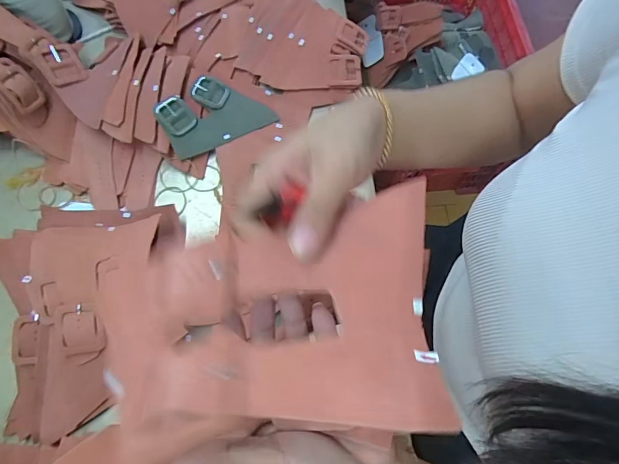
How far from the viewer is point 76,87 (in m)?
0.510

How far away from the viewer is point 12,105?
0.476 m

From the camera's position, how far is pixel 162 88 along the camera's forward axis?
0.526 meters

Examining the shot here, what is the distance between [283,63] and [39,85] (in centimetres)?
32.8

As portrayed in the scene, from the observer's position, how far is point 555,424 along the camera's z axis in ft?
0.649

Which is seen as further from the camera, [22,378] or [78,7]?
[78,7]

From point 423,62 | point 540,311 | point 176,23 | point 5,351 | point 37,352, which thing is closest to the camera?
point 540,311

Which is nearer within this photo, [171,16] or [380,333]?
[380,333]

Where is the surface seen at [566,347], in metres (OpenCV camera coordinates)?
(0.134, 0.060, 0.202)

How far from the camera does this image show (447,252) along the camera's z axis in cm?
47.9

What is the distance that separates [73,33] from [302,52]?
352 millimetres

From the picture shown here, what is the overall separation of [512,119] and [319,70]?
304 mm

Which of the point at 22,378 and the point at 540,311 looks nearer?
the point at 540,311

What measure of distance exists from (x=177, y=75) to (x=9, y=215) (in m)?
0.289

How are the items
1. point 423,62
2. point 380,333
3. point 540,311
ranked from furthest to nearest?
point 423,62
point 540,311
point 380,333

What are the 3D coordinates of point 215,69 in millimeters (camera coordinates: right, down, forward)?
(-135, -235, 560)

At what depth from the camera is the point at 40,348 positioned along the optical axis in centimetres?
41.5

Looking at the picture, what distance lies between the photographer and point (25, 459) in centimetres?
37.4

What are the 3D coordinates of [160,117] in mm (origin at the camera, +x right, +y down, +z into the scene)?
(-194, -149, 507)

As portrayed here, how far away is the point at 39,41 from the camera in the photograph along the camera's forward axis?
1.640 feet

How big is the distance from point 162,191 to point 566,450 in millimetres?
491

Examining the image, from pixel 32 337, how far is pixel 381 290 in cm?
40.1

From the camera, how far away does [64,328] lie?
1.326ft
